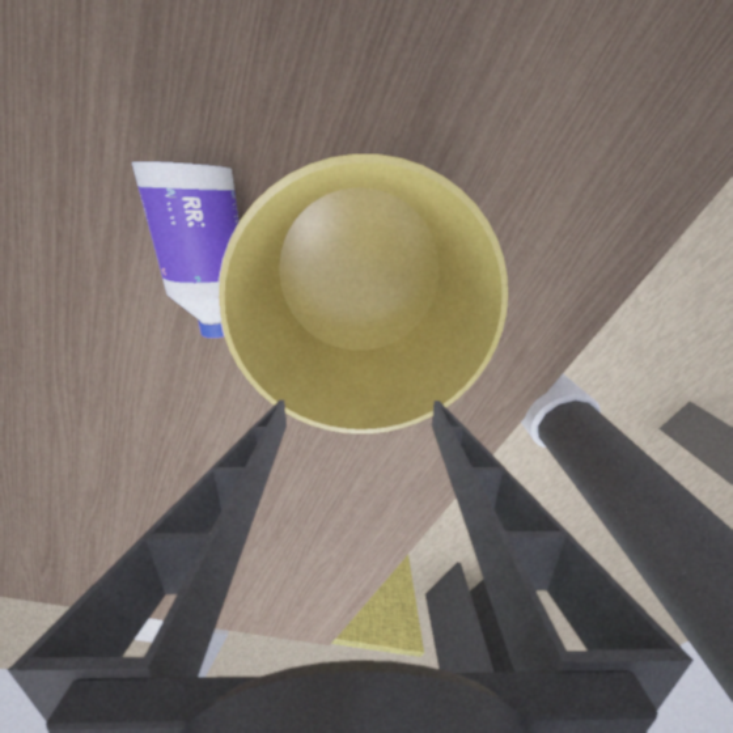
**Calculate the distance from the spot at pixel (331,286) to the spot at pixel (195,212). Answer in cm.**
13.5 cm

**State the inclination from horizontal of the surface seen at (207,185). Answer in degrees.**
46 degrees

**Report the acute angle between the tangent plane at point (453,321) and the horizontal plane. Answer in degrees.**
85 degrees

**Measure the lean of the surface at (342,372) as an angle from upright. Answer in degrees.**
7 degrees

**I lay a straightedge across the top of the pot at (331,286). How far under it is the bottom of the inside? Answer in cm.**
12.8 cm

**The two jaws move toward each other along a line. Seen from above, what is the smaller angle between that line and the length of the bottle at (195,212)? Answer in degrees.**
89 degrees

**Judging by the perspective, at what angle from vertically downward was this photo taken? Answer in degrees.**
29 degrees

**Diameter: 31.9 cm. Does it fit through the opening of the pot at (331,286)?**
No

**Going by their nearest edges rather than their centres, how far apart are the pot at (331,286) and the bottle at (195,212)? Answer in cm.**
1.5 cm

